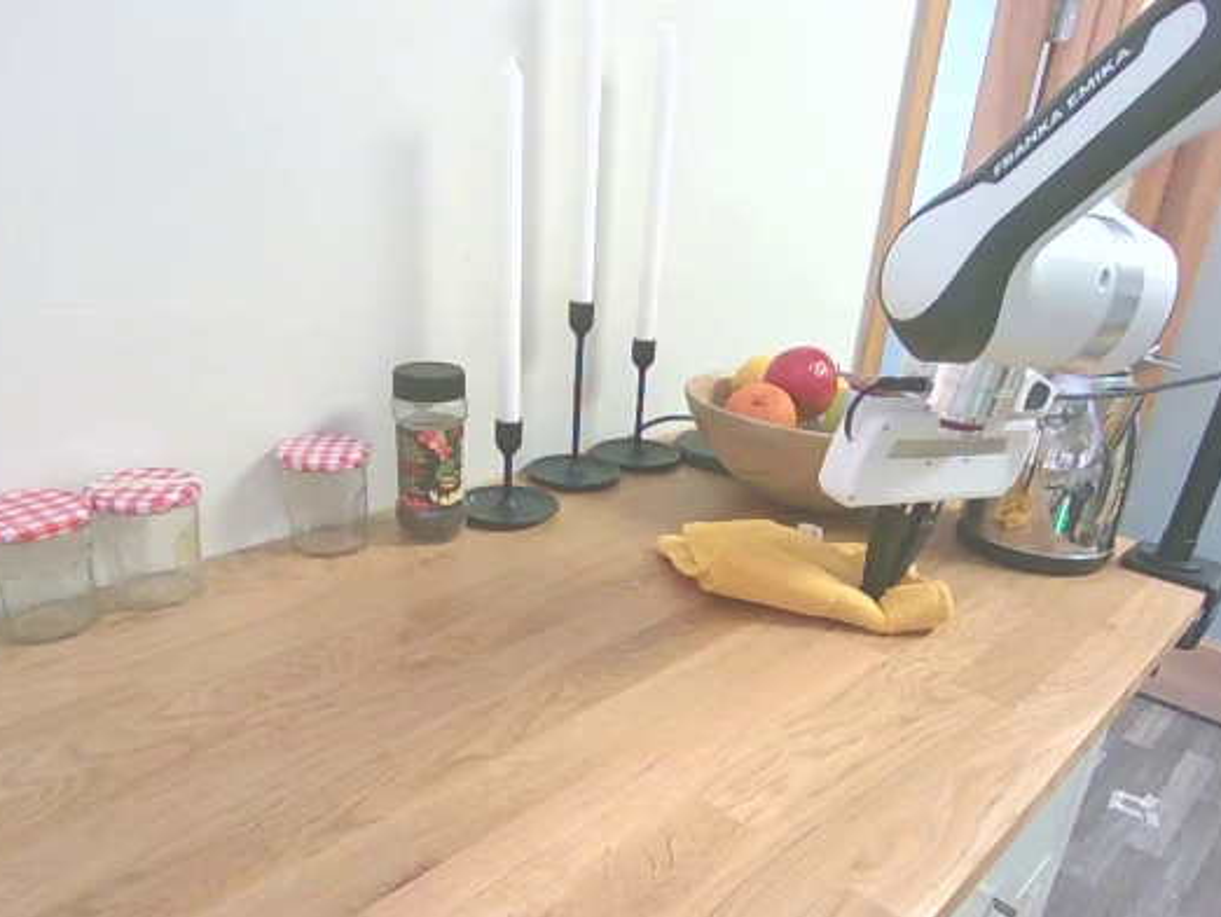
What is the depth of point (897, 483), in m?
0.689
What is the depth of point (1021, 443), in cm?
74.0
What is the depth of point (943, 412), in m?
0.678
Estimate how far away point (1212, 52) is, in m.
0.400
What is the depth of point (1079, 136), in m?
0.455
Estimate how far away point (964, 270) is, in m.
0.514
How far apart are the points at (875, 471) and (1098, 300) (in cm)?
18.2
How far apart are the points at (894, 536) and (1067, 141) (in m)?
0.333
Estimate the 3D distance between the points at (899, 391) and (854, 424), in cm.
4.2
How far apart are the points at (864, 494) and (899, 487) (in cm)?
3.7
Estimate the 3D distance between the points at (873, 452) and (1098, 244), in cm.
18.7
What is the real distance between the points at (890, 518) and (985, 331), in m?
0.222
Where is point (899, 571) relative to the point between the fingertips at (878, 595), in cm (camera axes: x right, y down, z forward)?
1.1, -2.0, -1.9
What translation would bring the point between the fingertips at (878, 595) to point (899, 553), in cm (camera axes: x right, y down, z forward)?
0.6, -3.6, -3.3
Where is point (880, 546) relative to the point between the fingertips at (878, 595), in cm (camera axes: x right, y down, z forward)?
-0.8, -4.1, -2.9
